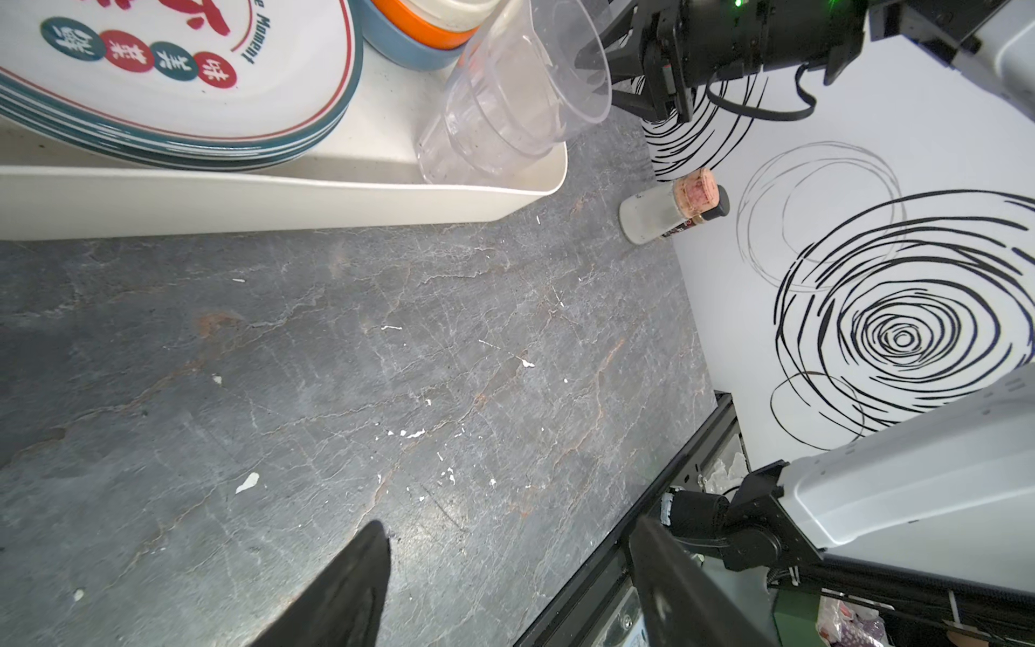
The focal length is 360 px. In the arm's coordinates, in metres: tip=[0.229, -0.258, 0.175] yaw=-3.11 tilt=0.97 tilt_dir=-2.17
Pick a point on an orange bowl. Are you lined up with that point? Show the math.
Orange bowl: at (429, 34)
Spot straight below the gripper: (322, 481)
Error right in the picture ≈ 0.019 m
Error up in the picture ≈ 0.284 m
Picture right, in the arm's axes = (cos(yaw), sin(yaw)) = (cos(-3.11), sin(-3.11)) = (-1.000, -0.032)
Picture up, in the arm's axes = (-sin(yaw), cos(yaw)) = (0.032, -1.000)
Move = error right * picture right + error up * picture up = 0.019 * (-1.000, -0.032) + 0.284 * (0.032, -1.000) = (-0.010, -0.285) m
Goal = tip + move = (0.229, -0.258) + (-0.010, -0.285) = (0.219, -0.543) m
Length of the move = sqrt((-0.010)^2 + (-0.285)^2) = 0.285 m
Lined up (within 0.02 m)? 0.285 >= 0.02, so no
